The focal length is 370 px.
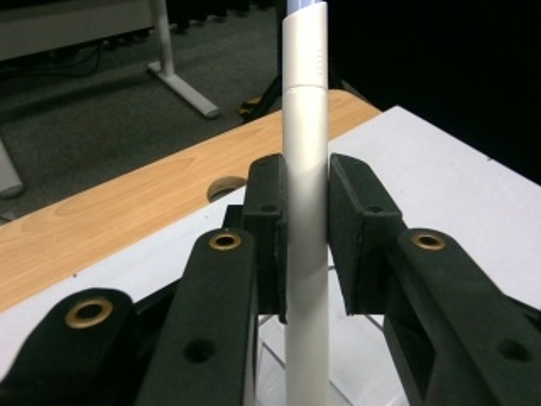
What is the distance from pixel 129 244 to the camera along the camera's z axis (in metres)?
0.312

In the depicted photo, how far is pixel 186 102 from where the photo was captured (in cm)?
163.2

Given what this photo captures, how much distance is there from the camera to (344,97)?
0.506 metres

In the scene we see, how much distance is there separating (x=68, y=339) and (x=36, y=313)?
0.771 feet

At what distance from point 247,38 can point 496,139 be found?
5.761ft

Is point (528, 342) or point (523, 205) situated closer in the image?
point (528, 342)

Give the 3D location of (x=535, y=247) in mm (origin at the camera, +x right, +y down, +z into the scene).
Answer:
(232, 39, 313)

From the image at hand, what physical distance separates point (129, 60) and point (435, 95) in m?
1.568

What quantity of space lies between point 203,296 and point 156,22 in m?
1.710

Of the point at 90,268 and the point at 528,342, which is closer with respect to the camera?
the point at 528,342

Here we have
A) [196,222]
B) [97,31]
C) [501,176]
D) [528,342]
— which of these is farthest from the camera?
[97,31]

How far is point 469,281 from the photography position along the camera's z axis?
6.3 cm

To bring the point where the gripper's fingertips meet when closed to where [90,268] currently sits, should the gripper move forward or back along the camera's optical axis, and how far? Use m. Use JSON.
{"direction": "forward", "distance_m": 0.162}

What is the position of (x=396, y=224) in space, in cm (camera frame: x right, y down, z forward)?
(2.7, 0.5, 7.9)

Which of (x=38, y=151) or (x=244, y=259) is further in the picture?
(x=38, y=151)

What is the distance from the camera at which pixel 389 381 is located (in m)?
0.232

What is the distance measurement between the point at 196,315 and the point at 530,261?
33.9cm

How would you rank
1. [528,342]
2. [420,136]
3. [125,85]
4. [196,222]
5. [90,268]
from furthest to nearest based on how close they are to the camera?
[125,85] > [420,136] > [196,222] > [90,268] > [528,342]

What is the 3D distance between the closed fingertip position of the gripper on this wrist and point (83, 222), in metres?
0.279

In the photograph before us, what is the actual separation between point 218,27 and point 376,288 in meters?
2.445

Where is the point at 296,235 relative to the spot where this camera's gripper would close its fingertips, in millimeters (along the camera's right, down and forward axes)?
(-6, 7, -12)

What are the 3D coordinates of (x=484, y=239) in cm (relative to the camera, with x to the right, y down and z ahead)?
(18.9, 3.2, 31.7)

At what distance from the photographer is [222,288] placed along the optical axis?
0.205 ft

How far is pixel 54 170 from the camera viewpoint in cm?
129.8

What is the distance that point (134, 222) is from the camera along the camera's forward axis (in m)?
0.329

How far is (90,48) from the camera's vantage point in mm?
1940

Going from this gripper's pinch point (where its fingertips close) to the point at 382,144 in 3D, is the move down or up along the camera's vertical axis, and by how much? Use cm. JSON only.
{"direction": "up", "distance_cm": 6.6}
